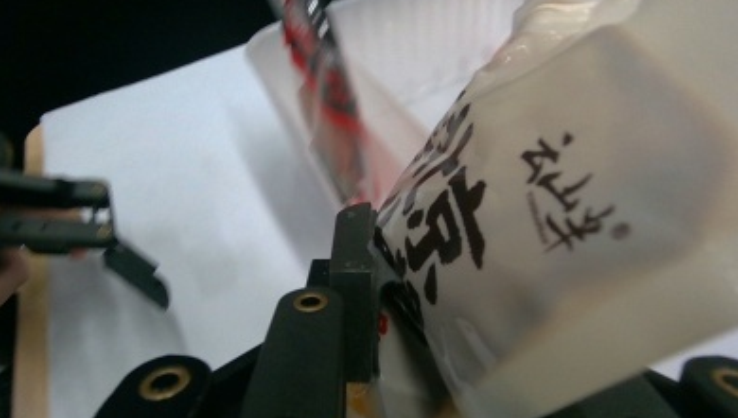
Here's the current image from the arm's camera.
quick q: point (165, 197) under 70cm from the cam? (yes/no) yes
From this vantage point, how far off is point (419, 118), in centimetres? 32.4cm
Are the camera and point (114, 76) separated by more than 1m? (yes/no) no
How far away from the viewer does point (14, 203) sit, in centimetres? 19.0cm
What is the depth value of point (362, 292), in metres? 0.083m
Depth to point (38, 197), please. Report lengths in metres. 0.193m
